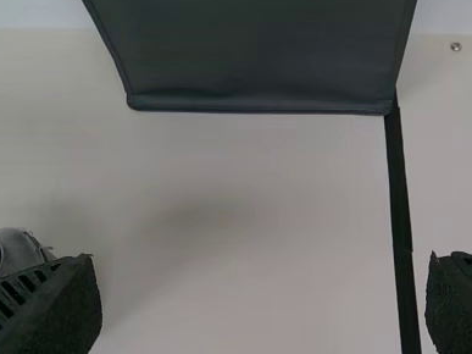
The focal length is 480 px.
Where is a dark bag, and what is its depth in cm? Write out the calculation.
Position in the image: (267, 28)
Opposite edges: (99, 29), (409, 29)
Span in pixels = 409 - 99 = 310 px
Real span ≈ 28.8 cm
Depth = focal length * real span / span in pixels = 480 * 28.8 / 310 = 44.6 cm
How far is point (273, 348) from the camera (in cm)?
42.7
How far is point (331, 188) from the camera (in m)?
0.497
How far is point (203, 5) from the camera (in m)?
0.414
